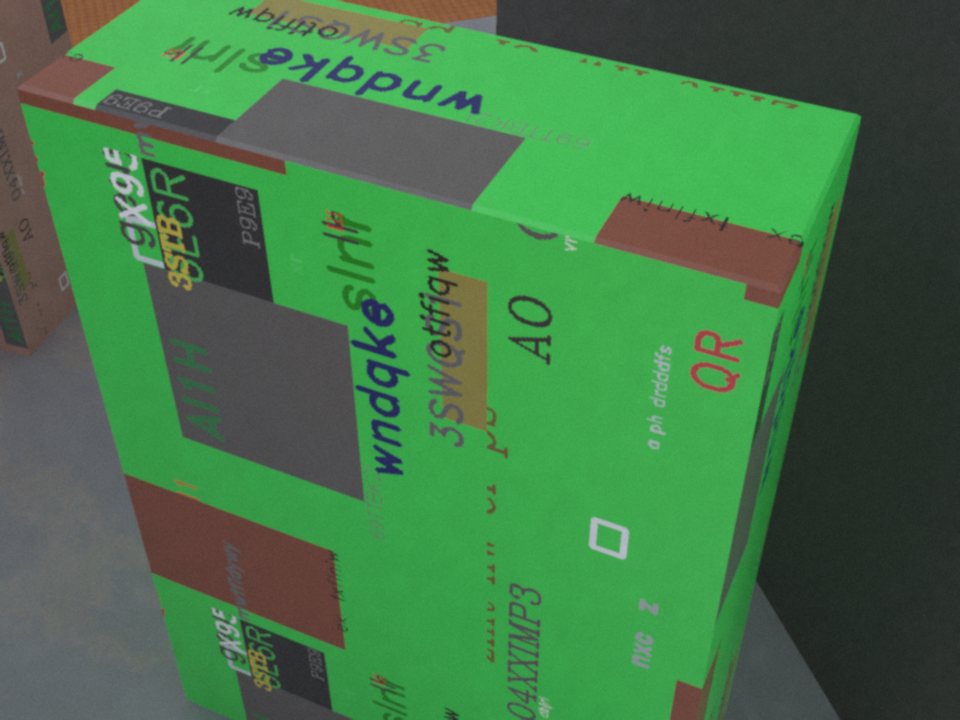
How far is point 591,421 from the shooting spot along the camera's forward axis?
0.232m

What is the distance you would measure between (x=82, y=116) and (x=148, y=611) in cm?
21.1

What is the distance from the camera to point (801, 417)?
14.17 inches

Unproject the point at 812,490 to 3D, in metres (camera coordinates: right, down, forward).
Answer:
(0.095, 0.037, 0.363)

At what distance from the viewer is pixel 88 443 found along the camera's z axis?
1.516 ft

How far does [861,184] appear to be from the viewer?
1.000ft

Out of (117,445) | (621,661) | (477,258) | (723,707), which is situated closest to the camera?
(477,258)

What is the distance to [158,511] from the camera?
31.9 centimetres

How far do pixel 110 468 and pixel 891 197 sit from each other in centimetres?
28.7

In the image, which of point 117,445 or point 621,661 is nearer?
point 621,661

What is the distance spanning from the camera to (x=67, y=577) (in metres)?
0.417

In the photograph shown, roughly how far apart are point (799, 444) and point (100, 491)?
0.783 ft

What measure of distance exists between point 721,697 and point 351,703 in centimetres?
9.8

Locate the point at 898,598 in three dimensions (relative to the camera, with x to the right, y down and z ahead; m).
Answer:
(0.108, 0.062, 0.329)

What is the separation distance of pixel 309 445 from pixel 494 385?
56 millimetres

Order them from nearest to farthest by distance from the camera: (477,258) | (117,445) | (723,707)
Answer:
(477,258)
(117,445)
(723,707)

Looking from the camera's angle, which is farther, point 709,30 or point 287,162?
point 709,30

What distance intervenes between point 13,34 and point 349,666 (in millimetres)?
260

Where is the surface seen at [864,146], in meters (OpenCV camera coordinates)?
(0.091, -0.050, 0.300)

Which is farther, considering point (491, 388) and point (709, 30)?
point (709, 30)

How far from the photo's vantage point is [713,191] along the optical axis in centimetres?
21.6

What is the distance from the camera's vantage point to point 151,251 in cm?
25.6

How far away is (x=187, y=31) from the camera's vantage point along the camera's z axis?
0.847ft
